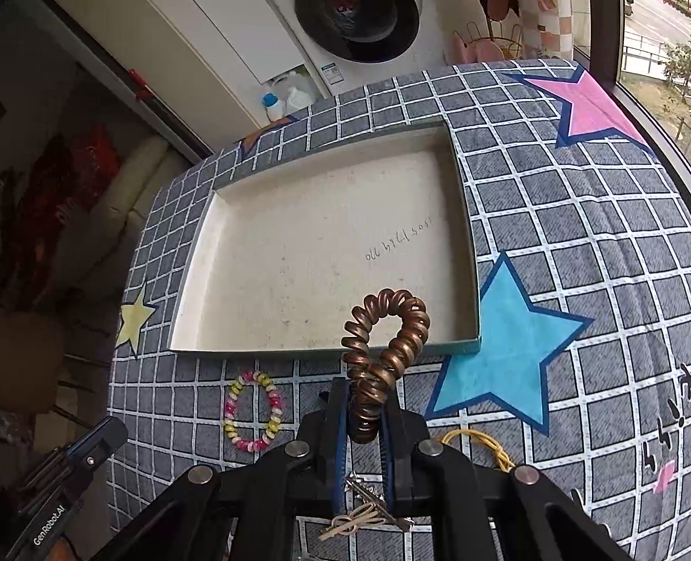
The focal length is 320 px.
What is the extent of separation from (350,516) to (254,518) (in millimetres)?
180

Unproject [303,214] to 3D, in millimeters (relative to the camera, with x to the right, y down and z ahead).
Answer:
(-43, -69, 319)

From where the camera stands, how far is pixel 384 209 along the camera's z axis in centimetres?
27.9

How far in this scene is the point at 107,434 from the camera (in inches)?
5.61

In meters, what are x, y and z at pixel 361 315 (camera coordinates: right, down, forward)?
(0.006, 0.014, 0.126)

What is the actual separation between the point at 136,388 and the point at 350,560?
33.9cm

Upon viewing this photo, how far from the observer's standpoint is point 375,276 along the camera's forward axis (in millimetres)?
254

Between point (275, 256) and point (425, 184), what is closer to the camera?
point (425, 184)

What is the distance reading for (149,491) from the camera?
0.262 metres

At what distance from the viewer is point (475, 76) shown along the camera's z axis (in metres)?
0.321

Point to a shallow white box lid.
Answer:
(458, 201)

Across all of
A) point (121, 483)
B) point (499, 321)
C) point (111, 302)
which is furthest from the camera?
point (111, 302)

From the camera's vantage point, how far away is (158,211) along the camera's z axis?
49.7 cm

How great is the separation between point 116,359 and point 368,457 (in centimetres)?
41.4

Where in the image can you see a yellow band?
[477,445]

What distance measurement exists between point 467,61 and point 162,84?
1.142 m

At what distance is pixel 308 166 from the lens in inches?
13.04

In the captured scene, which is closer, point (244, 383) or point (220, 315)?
point (244, 383)

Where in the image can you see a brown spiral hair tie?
(386, 335)

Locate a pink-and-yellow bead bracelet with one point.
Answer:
[253, 410]

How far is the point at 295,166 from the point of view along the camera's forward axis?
0.332m
